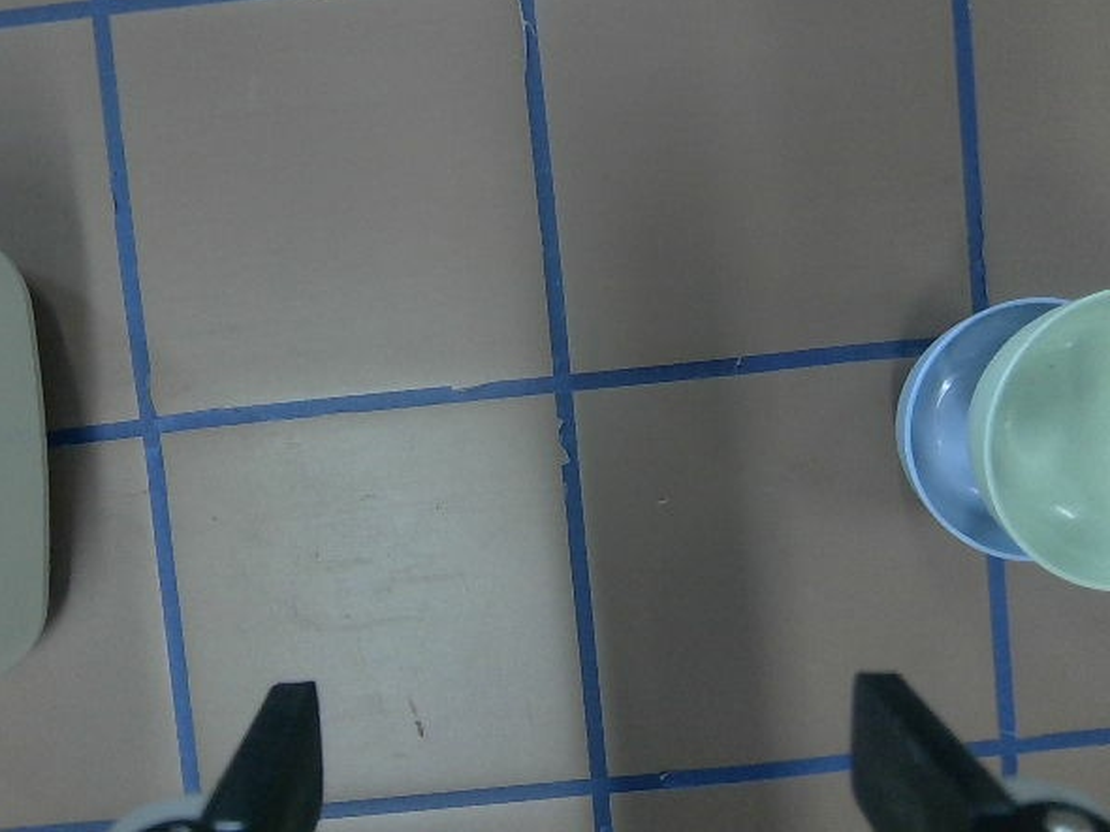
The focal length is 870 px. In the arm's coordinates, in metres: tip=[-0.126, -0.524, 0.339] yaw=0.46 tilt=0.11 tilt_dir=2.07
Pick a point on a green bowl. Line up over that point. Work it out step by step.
Green bowl: at (1041, 400)
Going straight down, the gripper lands at: (542, 479)
Offset right in the picture ≈ 0.265 m
Offset up in the picture ≈ 0.041 m
Picture right, in the arm's axes = (cos(yaw), sin(yaw)) = (cos(0.46), sin(0.46)) = (0.896, 0.444)
Picture up, in the arm's axes = (-sin(yaw), cos(yaw)) = (-0.444, 0.896)
Move = offset right · picture right + offset up · picture up = 0.265 · (0.896, 0.444) + 0.041 · (-0.444, 0.896) = (0.219, 0.154) m
Goal = tip + move = (-0.126, -0.524) + (0.219, 0.154) = (0.093, -0.370) m
Distance to move = √(0.219² + 0.154²) = 0.268 m
Lined up before the move (within 0.02 m)? 0.268 ≥ 0.02, so no
